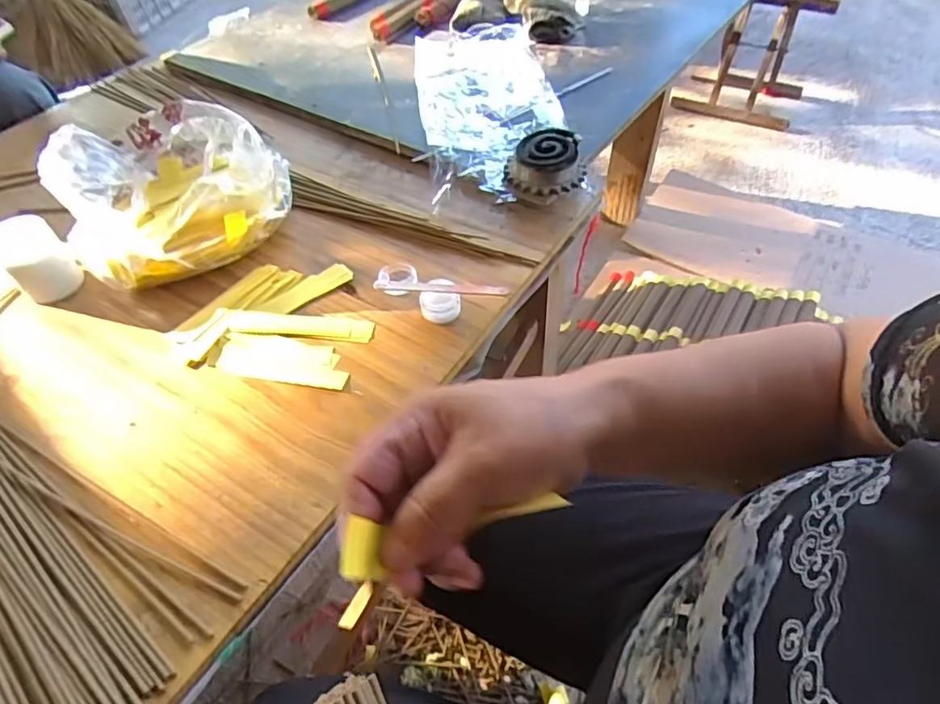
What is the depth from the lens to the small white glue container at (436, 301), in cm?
51.5
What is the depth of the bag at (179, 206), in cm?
58.6
